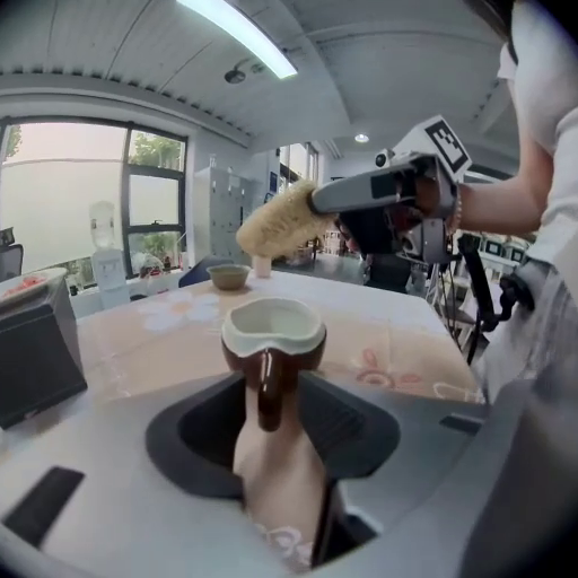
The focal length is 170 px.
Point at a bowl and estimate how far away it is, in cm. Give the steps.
Pixel: (228, 278)
Opposite edges: (211, 277), (246, 277)
Span in pixels = 246 − 211 = 35 px
Actual span ≈ 8.6 cm
Distance = focal length × actual span / span in pixels = 170 × 8.6 / 35 = 41.8 cm
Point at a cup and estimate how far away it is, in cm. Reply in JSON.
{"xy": [273, 338], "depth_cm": 11.0}
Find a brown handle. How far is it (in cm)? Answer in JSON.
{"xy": [269, 390], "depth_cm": 9.1}
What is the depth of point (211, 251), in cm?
220.7
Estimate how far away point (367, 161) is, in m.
3.743
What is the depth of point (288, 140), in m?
2.400
